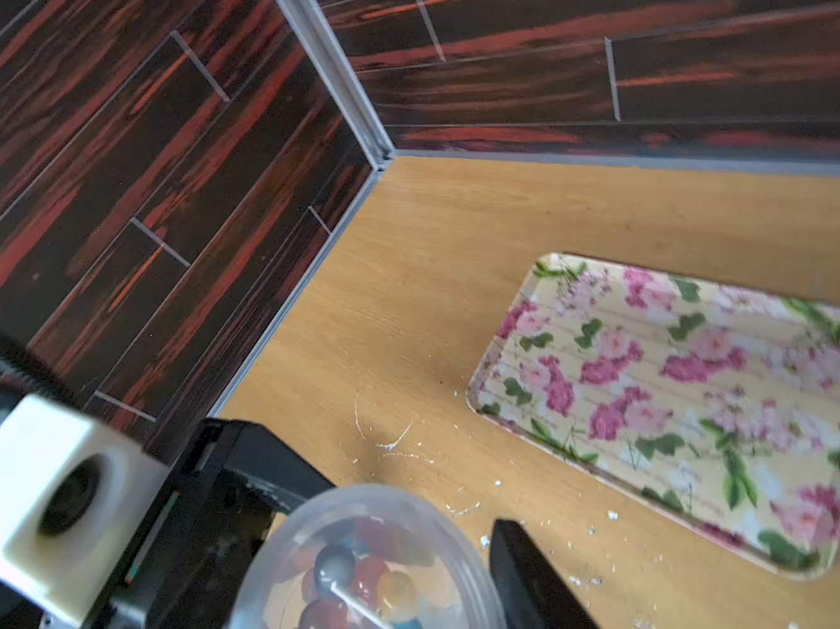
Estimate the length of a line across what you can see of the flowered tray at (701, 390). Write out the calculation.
Physical size ~ 21.4 cm
Opposite edges: (643, 502), (707, 281)
Apparent size = sqrt((707 - 643)**2 + (502 - 281)**2) = 230 px
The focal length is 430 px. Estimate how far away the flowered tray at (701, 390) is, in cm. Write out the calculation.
Distance from the camera = focal length * physical size / apparent size = 430 * 21.4 / 230 = 40.0 cm
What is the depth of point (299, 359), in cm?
67.9
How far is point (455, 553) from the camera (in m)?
0.083
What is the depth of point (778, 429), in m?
0.344
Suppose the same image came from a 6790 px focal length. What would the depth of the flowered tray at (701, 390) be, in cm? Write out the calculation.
Distance from the camera = focal length * physical size / apparent size = 6790 * 21.4 / 230 = 631.8 cm
